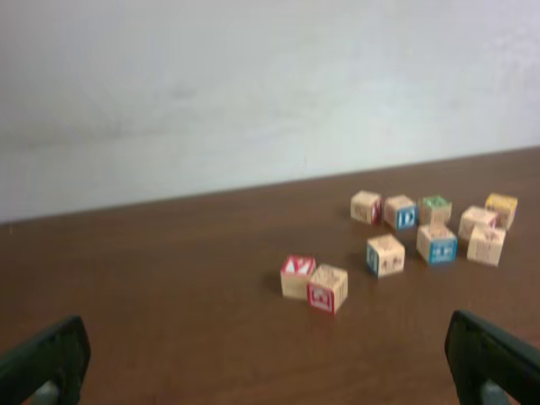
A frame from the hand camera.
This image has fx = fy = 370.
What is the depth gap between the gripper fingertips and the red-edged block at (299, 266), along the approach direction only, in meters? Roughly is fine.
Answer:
0.24 m or so.
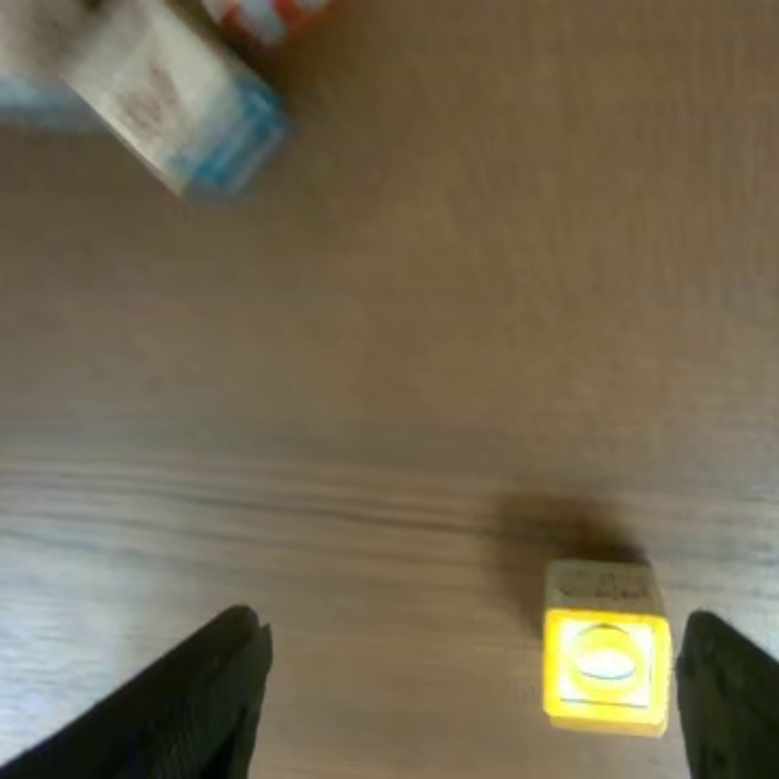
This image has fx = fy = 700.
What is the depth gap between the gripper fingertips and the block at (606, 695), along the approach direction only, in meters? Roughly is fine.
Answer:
0.05 m or so.
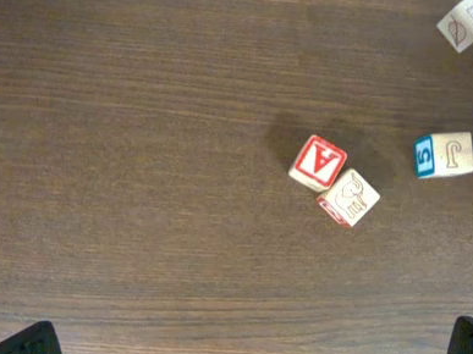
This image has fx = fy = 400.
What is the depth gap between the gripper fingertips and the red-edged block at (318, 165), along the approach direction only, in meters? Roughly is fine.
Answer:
0.20 m or so.
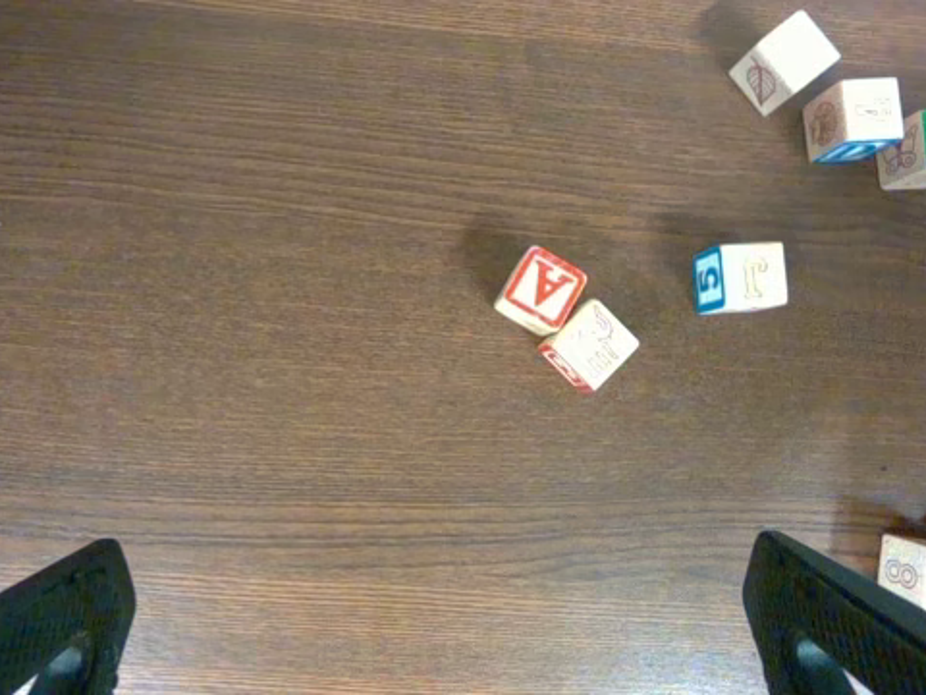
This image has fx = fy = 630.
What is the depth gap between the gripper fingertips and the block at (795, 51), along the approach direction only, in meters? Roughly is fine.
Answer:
0.27 m or so.
